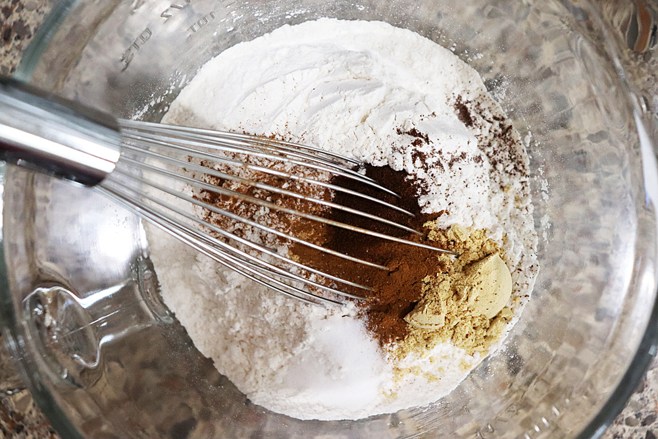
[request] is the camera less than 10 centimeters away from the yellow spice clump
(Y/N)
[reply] N
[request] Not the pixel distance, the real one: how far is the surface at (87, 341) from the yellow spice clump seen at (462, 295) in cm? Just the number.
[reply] 13.2
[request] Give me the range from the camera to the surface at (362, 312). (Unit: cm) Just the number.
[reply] 20.2
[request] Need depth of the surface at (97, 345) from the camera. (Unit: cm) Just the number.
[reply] 19.8
